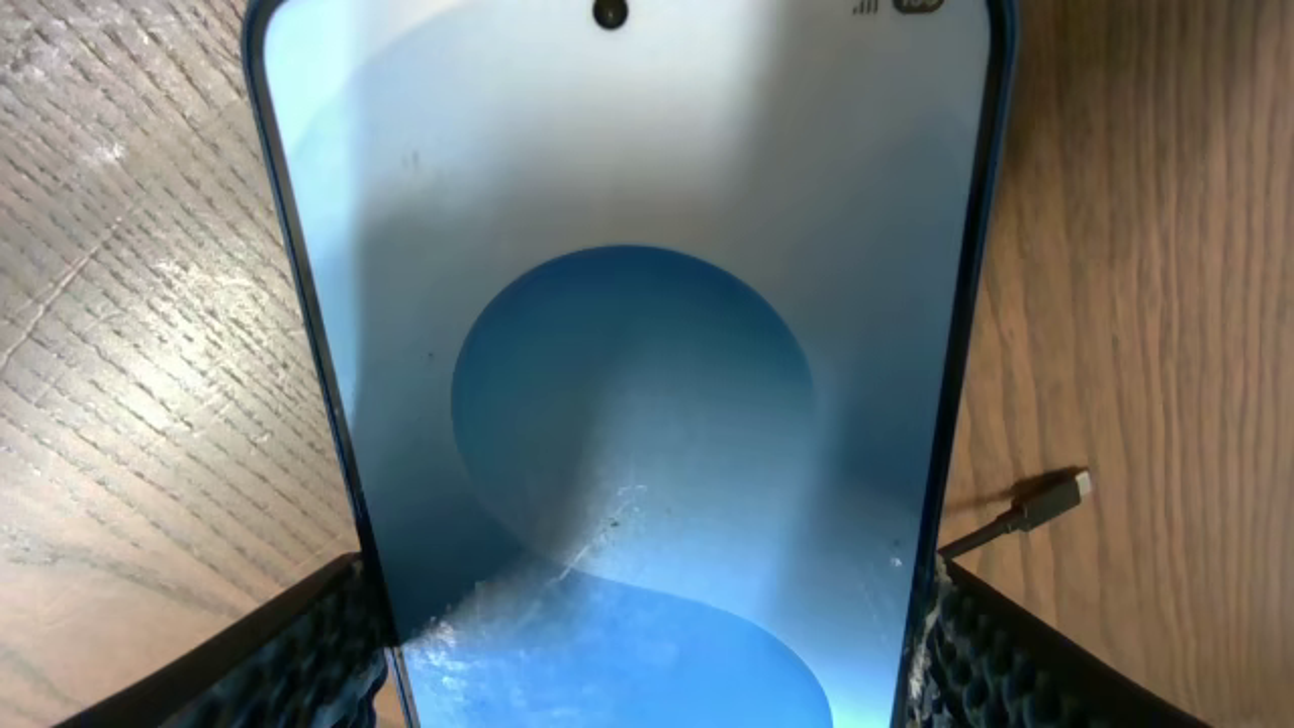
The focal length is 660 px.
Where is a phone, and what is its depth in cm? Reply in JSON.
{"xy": [631, 199], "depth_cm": 6.6}
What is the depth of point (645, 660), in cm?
8.8
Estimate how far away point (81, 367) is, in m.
0.143
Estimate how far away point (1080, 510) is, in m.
0.229
